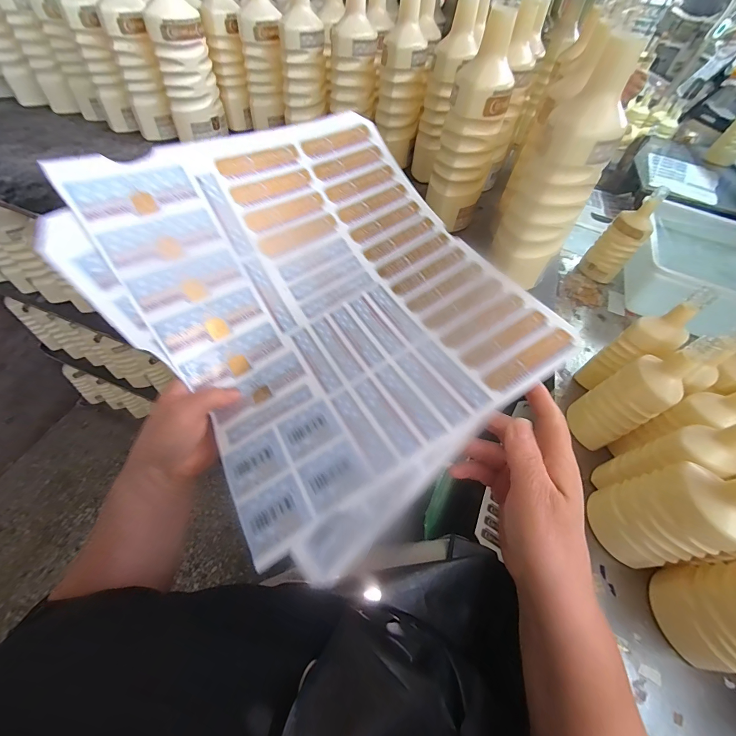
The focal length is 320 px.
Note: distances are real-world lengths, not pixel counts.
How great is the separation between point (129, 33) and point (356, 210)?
50.8 centimetres

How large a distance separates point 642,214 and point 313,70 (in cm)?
86.5

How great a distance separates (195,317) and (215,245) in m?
0.077

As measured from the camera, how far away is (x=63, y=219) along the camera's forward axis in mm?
263

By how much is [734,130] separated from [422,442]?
2.188 meters

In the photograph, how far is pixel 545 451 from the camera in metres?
0.235

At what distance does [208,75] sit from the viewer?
55.6 centimetres

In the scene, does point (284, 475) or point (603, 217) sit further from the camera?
point (603, 217)

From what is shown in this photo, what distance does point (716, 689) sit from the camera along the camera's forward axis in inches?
16.09

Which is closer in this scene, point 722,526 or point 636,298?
point 722,526

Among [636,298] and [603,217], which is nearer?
[636,298]

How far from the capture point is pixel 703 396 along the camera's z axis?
0.480m

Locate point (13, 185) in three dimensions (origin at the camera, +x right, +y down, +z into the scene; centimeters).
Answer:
(-52.4, -26.9, 46.9)

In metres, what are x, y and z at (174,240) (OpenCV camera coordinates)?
(-0.188, -0.123, 0.308)

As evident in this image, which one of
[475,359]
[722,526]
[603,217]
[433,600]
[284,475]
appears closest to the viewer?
[284,475]

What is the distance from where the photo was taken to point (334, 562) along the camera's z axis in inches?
8.78

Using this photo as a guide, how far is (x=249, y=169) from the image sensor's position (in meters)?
0.343

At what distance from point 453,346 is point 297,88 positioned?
1.888ft

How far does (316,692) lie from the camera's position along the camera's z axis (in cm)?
20.9

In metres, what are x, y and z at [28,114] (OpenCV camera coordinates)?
(-0.638, -0.476, 0.595)

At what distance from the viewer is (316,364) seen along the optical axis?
0.324 metres

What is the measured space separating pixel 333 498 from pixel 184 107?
2.318 ft

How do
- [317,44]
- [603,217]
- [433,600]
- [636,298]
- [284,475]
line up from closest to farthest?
1. [284,475]
2. [433,600]
3. [317,44]
4. [636,298]
5. [603,217]
